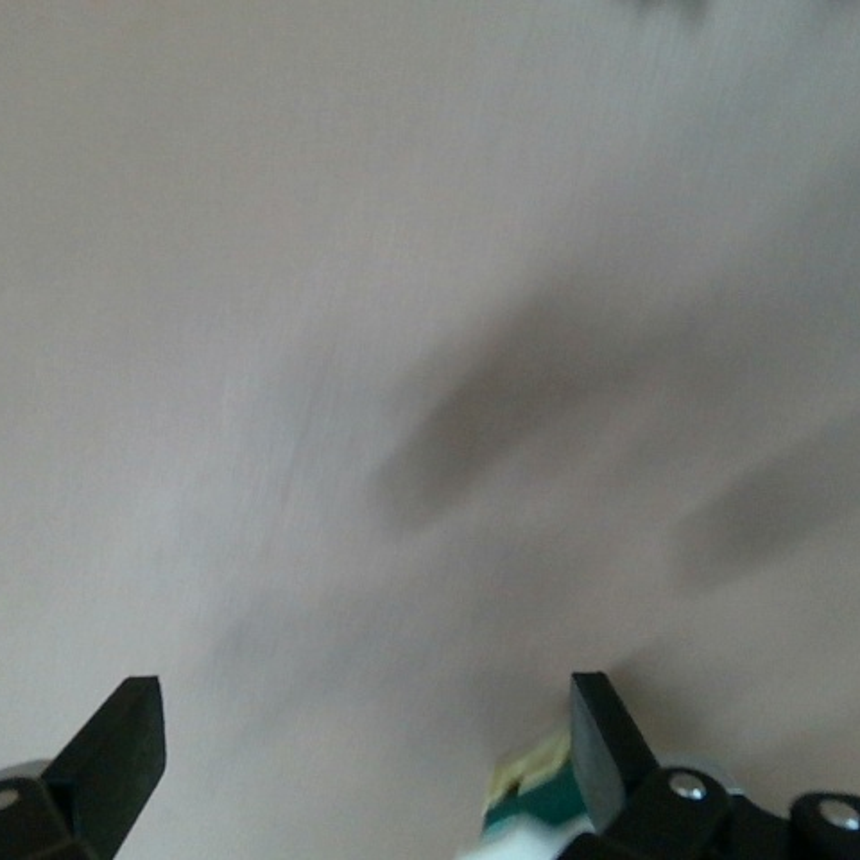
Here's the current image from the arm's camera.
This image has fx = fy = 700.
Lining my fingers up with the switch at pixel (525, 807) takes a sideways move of 42 mm right.
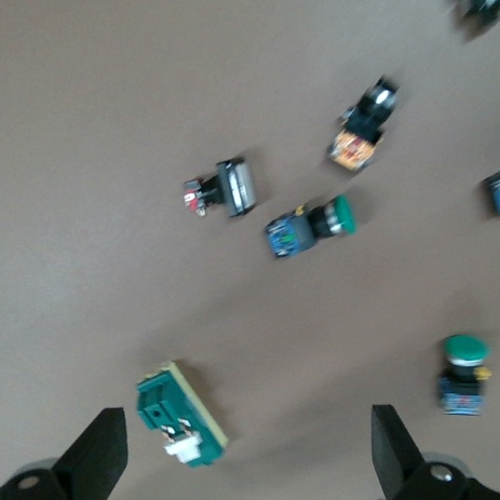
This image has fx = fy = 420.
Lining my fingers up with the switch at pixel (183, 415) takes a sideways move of 87 mm left.
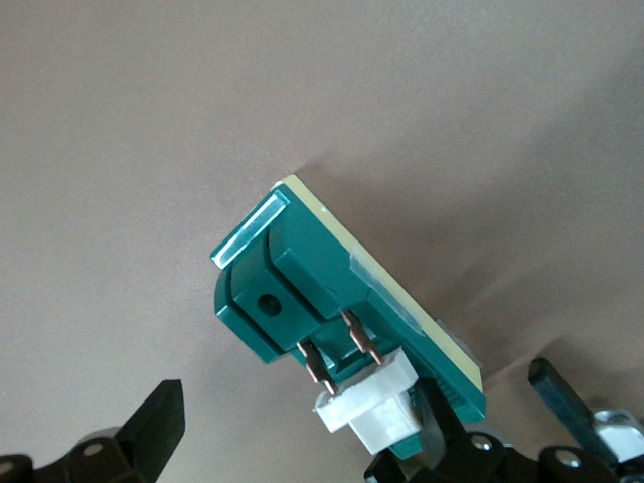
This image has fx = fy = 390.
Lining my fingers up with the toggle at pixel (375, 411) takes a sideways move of 29 mm right.
